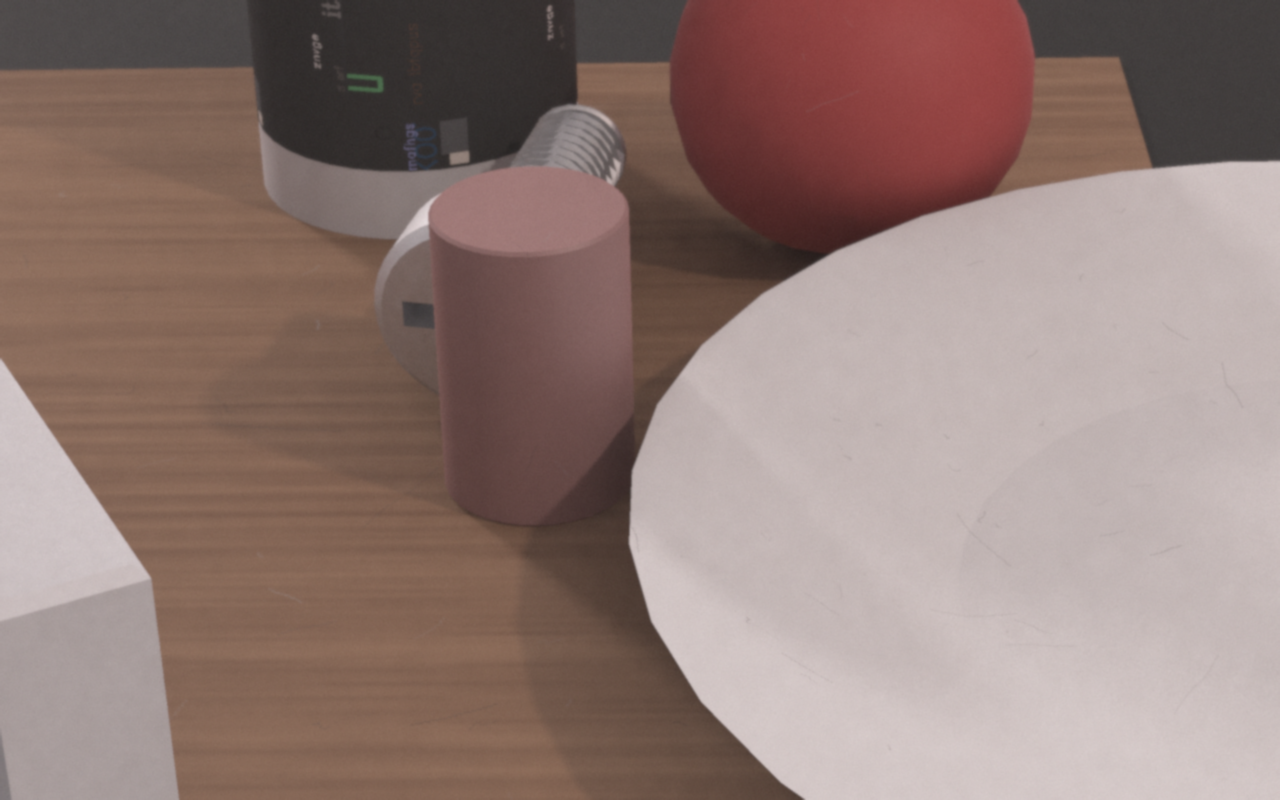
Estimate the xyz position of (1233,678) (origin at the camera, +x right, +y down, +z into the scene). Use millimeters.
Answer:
(90, 42, 444)

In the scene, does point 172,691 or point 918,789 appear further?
point 172,691

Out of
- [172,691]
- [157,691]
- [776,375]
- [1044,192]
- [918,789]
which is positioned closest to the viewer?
[157,691]

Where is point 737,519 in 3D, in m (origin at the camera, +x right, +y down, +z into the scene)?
(0.015, 0.019, 0.462)

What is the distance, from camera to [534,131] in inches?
22.44

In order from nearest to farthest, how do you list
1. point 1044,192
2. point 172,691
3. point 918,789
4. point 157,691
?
point 157,691, point 918,789, point 172,691, point 1044,192

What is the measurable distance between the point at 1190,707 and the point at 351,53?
8.71 inches

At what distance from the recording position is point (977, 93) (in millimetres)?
543

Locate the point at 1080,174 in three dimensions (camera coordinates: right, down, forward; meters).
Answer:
(0.091, -0.047, 0.607)

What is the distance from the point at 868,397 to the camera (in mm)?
502

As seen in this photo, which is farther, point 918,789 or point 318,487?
point 318,487

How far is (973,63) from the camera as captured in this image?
541 millimetres

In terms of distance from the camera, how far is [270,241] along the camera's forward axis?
58.8 cm

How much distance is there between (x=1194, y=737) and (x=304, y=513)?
0.157 metres

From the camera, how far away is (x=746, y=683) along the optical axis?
41.8cm

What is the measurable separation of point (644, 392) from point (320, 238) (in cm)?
9.2

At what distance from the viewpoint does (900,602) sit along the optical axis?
18.03 inches

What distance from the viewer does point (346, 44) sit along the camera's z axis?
0.568m

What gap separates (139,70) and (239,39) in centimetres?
2.9

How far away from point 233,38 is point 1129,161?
0.697ft

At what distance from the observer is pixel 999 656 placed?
1.478ft

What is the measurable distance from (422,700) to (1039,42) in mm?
284
